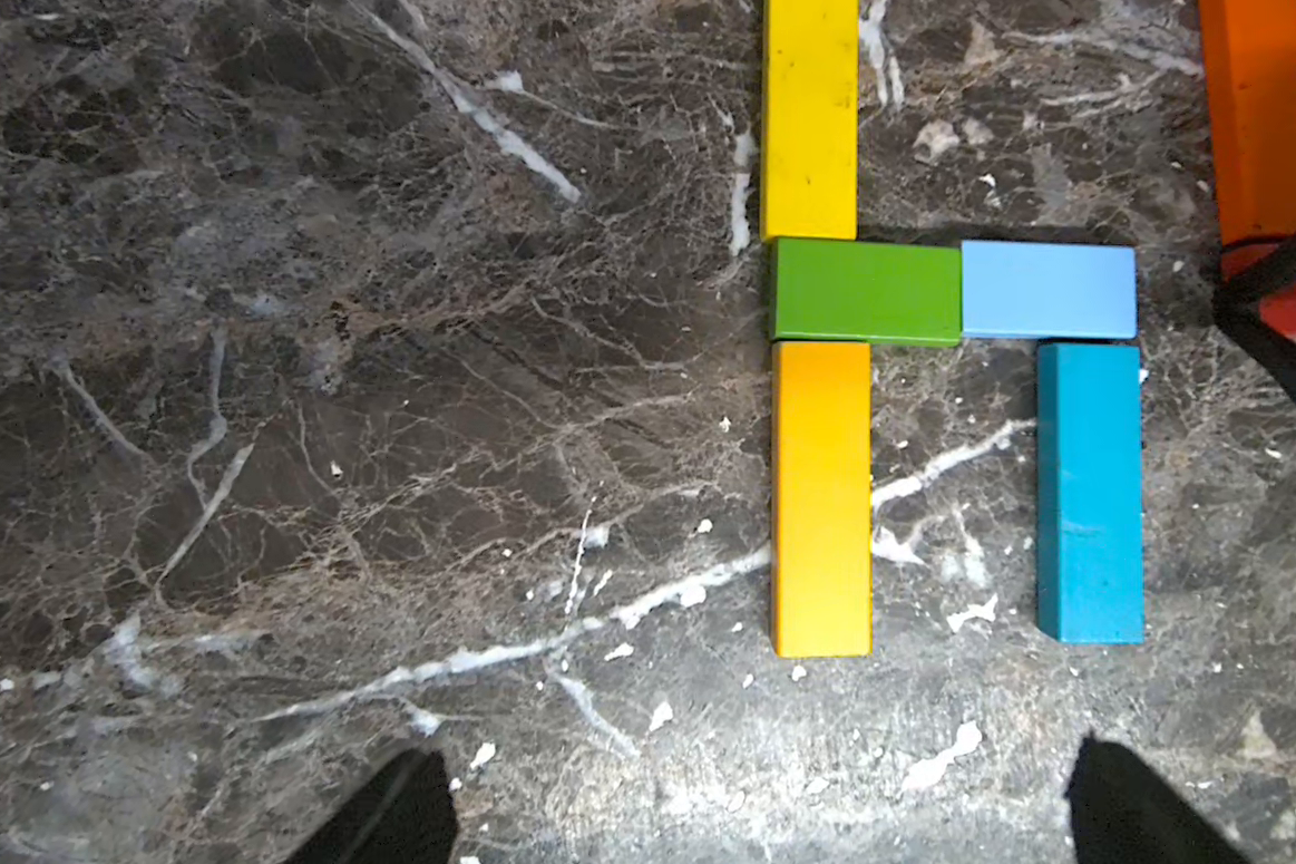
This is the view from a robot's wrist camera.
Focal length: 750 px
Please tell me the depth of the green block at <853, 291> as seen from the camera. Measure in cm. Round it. 24 centimeters
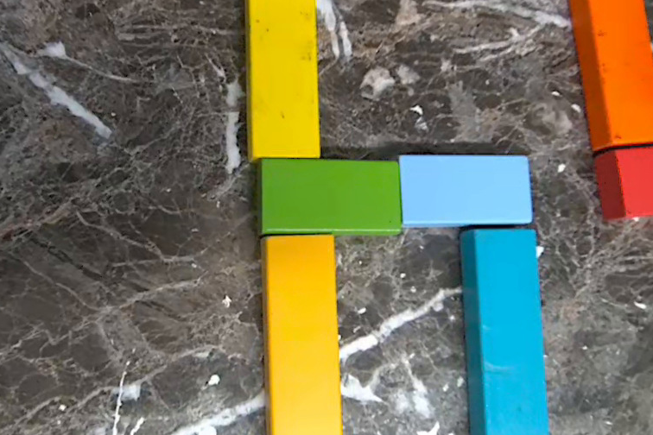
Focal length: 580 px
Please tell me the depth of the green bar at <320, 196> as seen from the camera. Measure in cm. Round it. 24 centimeters
